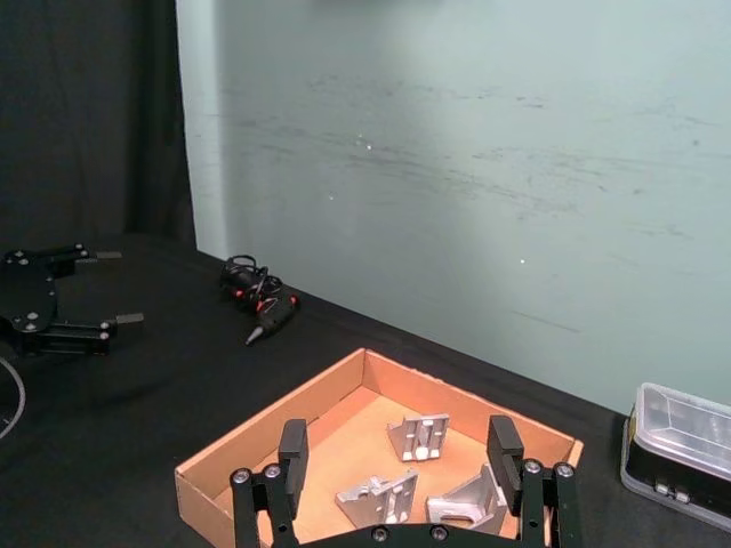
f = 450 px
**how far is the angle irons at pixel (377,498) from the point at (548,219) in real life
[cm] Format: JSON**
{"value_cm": 53.6}

